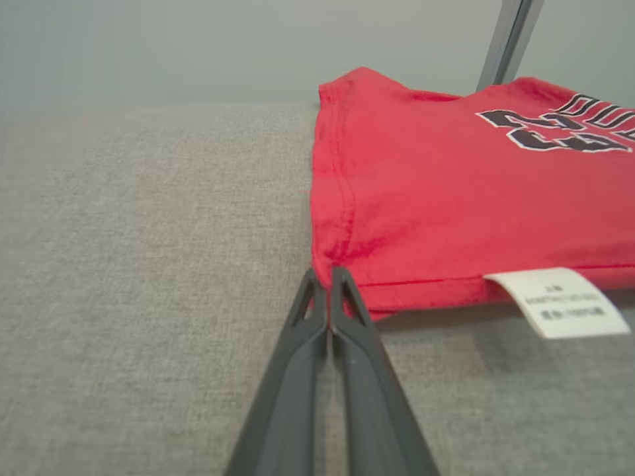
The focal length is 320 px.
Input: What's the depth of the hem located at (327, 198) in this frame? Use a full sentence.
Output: The estimated depth of the hem located at (327, 198) from the camera is 14.8 centimeters.
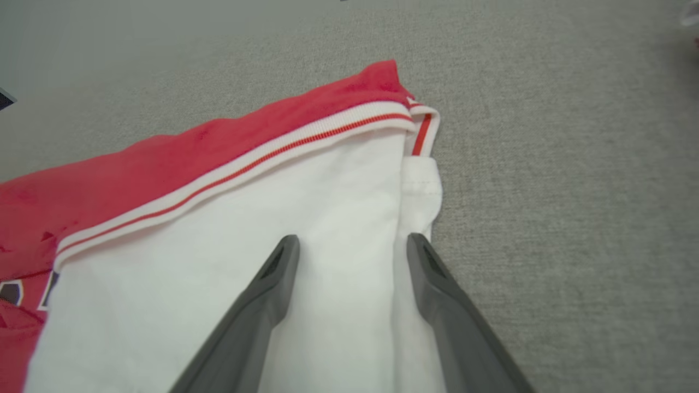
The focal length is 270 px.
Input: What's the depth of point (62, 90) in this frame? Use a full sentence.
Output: The estimated depth of point (62, 90) from the camera is 30.6 centimeters.
